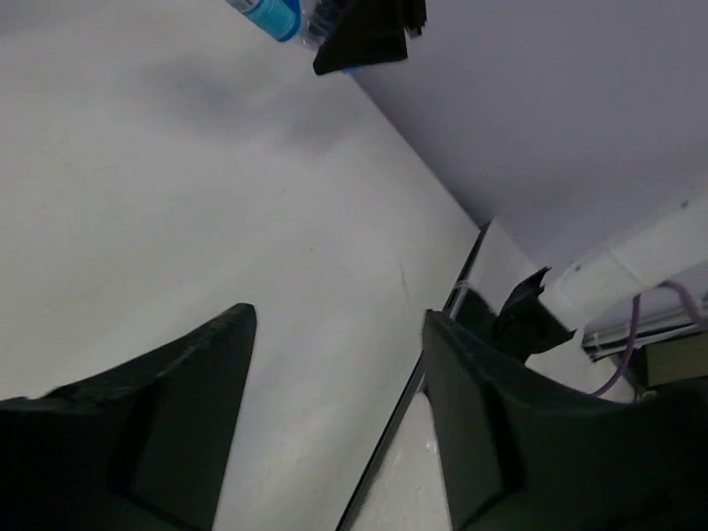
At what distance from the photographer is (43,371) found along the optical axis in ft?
0.940

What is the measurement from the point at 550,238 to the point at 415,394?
410mm

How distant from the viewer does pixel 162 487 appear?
0.083 m

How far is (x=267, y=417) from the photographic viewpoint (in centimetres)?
36.9

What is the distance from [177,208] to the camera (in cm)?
39.7

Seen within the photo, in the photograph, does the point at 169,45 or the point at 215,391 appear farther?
the point at 169,45

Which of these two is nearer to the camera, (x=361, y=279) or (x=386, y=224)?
(x=361, y=279)

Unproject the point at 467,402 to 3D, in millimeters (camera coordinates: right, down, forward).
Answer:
(24, 29, 93)

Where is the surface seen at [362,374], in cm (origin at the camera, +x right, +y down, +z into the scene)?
(0.9, 10.9, 45.2)

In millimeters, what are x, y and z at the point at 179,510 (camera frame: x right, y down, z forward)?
(-37, 51, 92)

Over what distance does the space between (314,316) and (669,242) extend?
0.325m

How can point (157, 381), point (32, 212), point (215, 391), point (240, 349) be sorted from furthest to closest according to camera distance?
point (32, 212)
point (240, 349)
point (215, 391)
point (157, 381)

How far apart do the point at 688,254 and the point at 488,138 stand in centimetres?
38.0

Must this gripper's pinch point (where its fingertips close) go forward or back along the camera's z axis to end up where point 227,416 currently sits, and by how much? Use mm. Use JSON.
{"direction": "back", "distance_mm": 25}

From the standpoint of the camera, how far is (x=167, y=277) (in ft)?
1.198

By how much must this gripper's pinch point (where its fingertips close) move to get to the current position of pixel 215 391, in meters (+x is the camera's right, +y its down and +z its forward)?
(-0.030, 0.015, -0.037)

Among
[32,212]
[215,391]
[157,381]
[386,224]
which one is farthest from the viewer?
[386,224]

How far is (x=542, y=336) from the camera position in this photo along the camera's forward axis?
1.497ft

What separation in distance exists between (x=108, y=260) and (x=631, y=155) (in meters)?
0.664

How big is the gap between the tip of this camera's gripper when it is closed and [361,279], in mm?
358

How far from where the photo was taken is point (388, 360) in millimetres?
483

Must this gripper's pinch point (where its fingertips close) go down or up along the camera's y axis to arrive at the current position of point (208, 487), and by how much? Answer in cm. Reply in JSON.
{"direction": "down", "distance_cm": 3.9}

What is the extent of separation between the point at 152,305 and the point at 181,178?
13.3cm

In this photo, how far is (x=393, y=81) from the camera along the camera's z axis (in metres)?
0.685

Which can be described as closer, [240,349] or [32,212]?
[240,349]

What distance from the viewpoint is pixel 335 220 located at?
20.47 inches

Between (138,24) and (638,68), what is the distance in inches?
23.67
